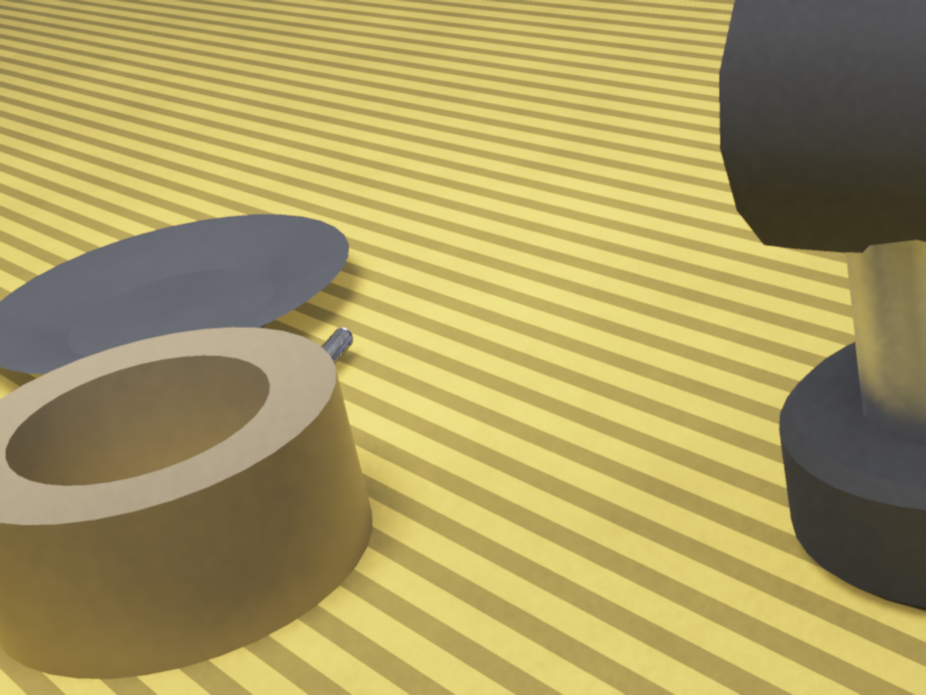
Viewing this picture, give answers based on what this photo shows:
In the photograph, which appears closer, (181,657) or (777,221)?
(777,221)

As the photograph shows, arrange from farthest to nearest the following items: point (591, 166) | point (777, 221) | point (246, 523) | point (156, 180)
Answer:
1. point (156, 180)
2. point (591, 166)
3. point (246, 523)
4. point (777, 221)

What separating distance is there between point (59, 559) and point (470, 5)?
0.70 meters

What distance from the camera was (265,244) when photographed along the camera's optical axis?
697 mm

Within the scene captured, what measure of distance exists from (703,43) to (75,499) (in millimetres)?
542

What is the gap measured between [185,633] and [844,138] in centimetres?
20.9

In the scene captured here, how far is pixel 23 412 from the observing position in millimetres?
490

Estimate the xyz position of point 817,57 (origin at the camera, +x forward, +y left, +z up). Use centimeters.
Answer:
(36.6, -7.8, 6.4)

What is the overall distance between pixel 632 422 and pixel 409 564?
92 mm

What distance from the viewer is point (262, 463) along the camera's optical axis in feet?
1.42

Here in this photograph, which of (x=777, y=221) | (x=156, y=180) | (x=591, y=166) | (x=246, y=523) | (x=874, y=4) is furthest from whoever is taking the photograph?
(x=156, y=180)

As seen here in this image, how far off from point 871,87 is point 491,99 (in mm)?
516

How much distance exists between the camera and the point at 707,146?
732 millimetres

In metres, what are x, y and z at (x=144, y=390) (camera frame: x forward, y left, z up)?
(0.509, 0.097, -0.013)

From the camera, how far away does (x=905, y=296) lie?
38.4cm

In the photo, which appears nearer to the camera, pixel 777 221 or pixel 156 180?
pixel 777 221

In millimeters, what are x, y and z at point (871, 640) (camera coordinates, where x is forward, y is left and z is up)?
(392, -96, -69)

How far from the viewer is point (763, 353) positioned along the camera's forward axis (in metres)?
0.54

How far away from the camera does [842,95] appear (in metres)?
0.36

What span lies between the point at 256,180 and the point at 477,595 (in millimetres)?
416

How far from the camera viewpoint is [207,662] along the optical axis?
43.8 cm

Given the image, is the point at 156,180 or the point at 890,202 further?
the point at 156,180

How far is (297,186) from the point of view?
794 mm
